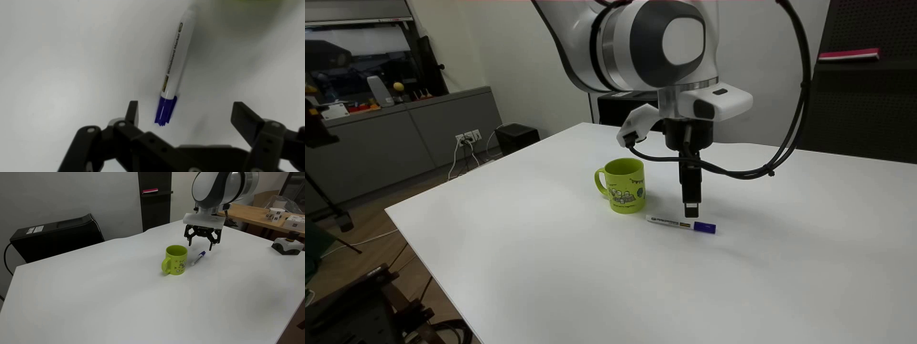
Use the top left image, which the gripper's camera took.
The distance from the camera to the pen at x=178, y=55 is 18.5 cm.
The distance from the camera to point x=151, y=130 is 23.5 cm.
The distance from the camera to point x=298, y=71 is 20.3 cm.
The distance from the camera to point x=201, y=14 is 18.0 cm.
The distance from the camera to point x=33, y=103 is 22.1 cm.
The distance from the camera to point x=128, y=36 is 18.9 cm.
